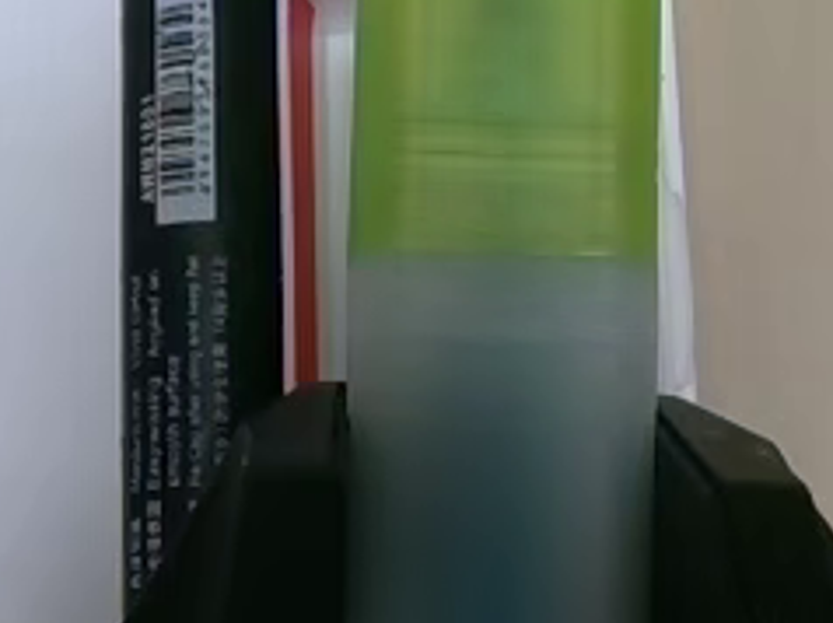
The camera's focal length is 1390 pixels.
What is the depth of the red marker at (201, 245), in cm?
15.1
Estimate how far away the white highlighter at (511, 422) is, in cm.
11.1
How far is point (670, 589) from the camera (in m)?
0.102
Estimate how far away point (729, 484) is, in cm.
9.8
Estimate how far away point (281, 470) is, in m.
0.098
